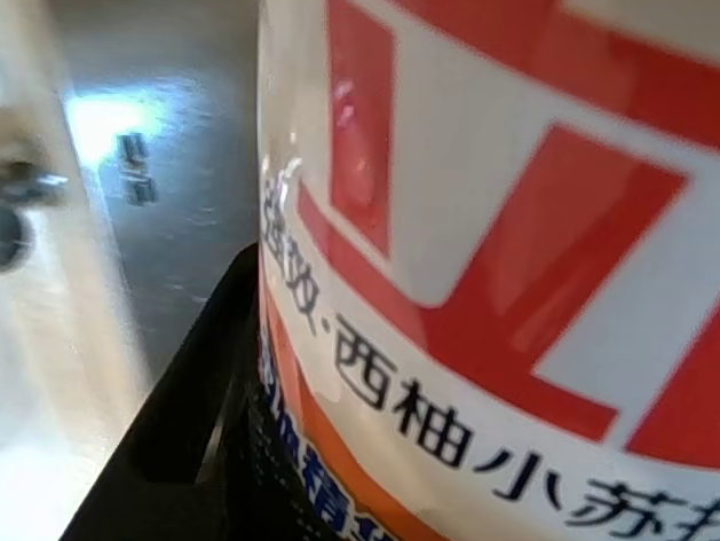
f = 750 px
Q1. Which is at less depth: pixel (66, 261) or pixel (96, 425)?
A1. pixel (66, 261)

Q2. Am I right that pixel (32, 535) is closer to the camera than pixel (366, 457), or not? Yes or no?
A2. no

Q3. How much distance lies between pixel (378, 498) and pixel (32, 535), point to point?
A3. 723 mm

Q4. How far is pixel (32, 350) from where the picture was taken?
A4. 607 mm

Q5. How far off is pixel (32, 350) from pixel (314, 357)?
A5. 608 mm

